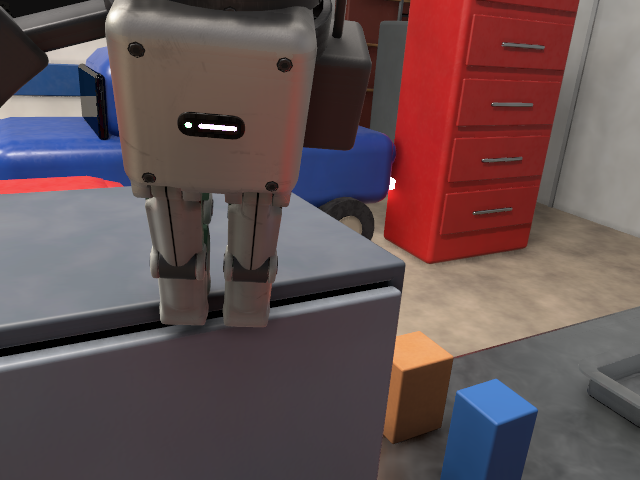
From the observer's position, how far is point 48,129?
116.83 inches

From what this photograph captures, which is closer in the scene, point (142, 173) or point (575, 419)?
point (142, 173)

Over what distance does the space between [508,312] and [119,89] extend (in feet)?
10.310

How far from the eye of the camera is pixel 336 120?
7.37 inches

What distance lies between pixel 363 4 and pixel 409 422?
5831mm

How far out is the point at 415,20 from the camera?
3.441 metres

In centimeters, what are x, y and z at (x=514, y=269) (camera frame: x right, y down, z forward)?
(130.4, 19.8, 366.3)

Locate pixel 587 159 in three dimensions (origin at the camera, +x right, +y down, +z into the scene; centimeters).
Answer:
(236.7, -71.2, 483.4)

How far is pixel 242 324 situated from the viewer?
266 millimetres

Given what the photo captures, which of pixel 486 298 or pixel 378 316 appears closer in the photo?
pixel 378 316

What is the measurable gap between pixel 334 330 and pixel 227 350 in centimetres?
6.6

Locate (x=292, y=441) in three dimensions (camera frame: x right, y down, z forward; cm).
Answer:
(-1.7, 12.4, 33.6)

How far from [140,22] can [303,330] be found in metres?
0.207

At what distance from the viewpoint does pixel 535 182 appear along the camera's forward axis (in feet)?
12.553

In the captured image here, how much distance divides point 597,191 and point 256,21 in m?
5.259

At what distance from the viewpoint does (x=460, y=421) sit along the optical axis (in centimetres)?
57.6

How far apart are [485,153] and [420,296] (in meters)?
1.041

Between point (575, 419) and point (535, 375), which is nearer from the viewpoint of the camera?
point (575, 419)

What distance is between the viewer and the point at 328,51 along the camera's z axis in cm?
17.4

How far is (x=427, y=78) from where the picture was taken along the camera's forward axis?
340.2cm

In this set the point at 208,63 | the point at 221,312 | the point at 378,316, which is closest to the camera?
the point at 208,63

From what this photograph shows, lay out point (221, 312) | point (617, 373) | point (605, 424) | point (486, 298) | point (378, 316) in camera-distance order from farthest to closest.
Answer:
point (486, 298)
point (617, 373)
point (605, 424)
point (221, 312)
point (378, 316)

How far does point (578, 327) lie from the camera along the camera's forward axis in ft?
3.312
